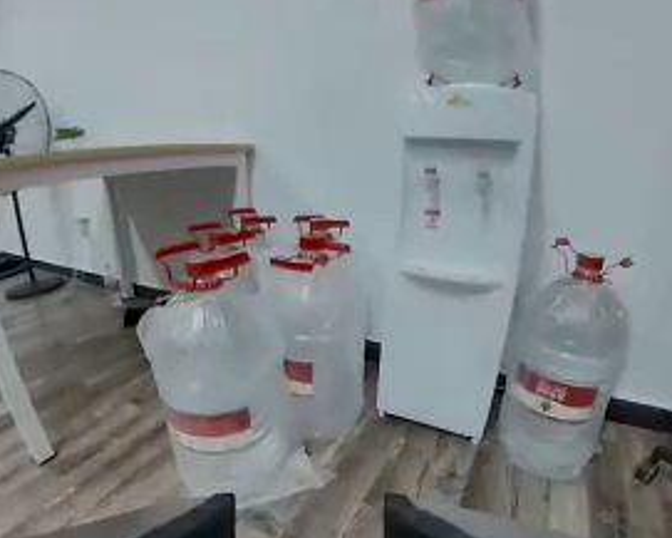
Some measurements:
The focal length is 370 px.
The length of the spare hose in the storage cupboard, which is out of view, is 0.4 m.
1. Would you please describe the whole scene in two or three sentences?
A white water dispenser stands against a pale wall on a wood-look floor, with large clear water bottles with red handles on both sides of it. To the left there is a table with a light wooden top, and part of a standing fan is visible at the edge. The gripper's dark fingertips can be seen at the bottom of the view.
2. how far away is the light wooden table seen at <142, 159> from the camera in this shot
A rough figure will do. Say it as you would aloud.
nine hundred twenty-seven millimetres
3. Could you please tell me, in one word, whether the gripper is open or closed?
Open
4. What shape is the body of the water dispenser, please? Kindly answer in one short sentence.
It is a tall, upright rectangular box.
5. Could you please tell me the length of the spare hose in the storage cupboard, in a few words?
It is 0.4 m.
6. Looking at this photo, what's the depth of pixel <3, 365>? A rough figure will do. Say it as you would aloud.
six hundred forty-four millimetres
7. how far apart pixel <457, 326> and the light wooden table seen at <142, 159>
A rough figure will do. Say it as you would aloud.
nine hundred four millimetres
